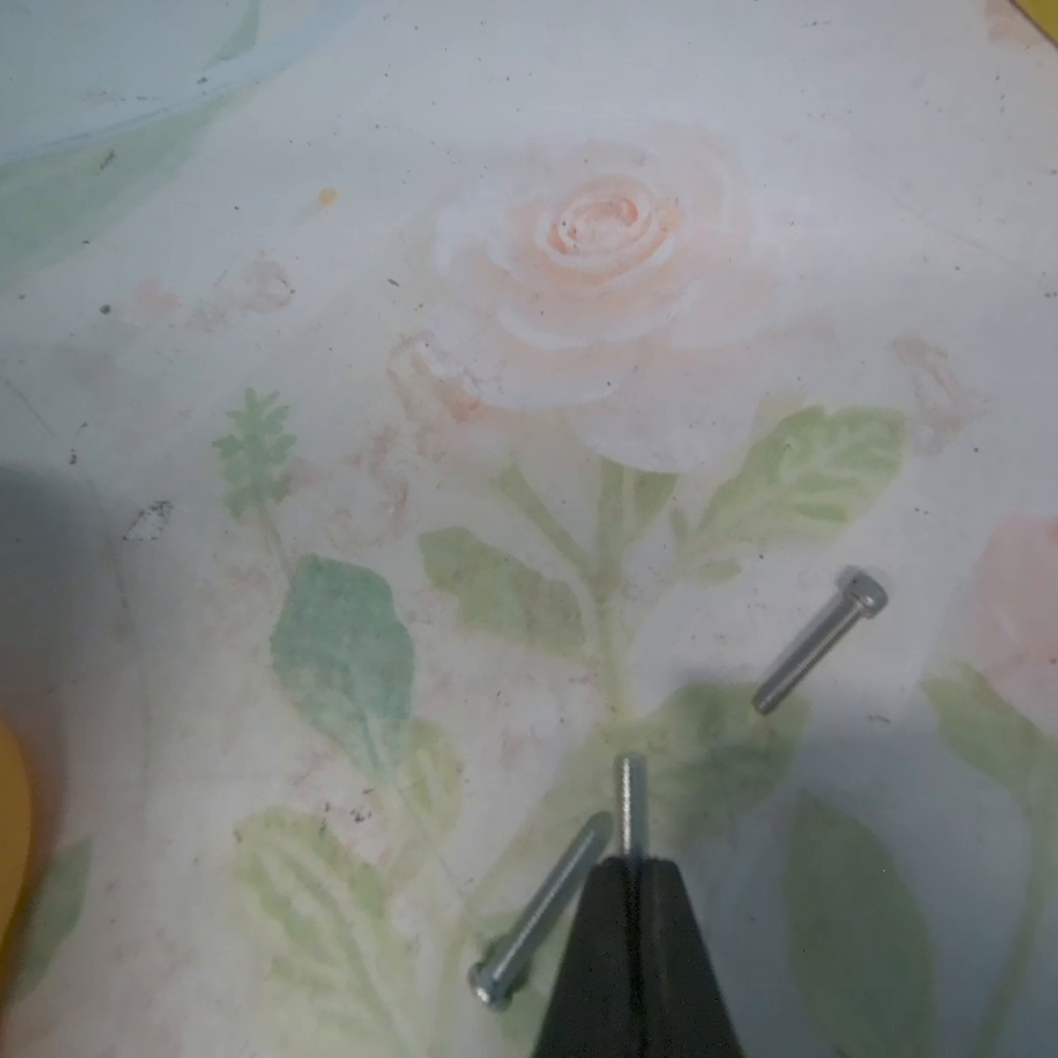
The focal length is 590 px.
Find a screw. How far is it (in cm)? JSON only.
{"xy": [860, 600], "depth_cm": 12.9}
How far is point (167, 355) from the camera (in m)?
0.17
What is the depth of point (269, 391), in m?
0.17
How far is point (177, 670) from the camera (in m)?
0.14
